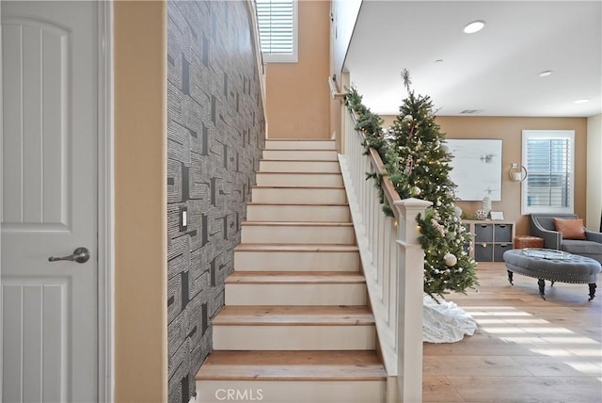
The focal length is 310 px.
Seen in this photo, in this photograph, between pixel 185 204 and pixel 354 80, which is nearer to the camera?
pixel 185 204

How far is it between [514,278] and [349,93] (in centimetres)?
390

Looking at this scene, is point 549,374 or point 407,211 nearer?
point 407,211

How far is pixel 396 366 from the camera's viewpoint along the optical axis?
1656 millimetres

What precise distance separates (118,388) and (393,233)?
149 centimetres

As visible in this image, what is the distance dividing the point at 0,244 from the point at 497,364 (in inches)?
119

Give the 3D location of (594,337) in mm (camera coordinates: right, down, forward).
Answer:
(2584, 1199, 2766)

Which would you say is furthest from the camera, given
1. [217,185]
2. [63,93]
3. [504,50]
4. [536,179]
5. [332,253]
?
[536,179]

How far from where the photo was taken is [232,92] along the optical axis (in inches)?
95.3

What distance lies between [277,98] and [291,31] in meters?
1.21

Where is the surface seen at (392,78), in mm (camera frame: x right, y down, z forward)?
(1263, -1691, 4320)

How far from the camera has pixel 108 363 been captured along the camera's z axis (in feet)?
4.13

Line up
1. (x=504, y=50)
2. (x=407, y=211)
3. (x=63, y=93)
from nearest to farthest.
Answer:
(x=63, y=93) < (x=407, y=211) < (x=504, y=50)

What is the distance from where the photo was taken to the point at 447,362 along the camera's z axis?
92.0 inches

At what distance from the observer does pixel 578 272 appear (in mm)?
3494

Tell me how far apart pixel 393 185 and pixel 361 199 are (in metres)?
0.79

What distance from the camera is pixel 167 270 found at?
4.33 ft

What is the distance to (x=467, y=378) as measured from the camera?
2115 mm

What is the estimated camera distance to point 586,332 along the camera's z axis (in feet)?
9.37

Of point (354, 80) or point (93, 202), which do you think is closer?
point (93, 202)

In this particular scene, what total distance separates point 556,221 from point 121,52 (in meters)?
7.08

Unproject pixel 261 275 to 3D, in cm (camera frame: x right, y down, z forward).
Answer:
(-29, 55, 234)

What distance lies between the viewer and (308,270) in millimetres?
2451
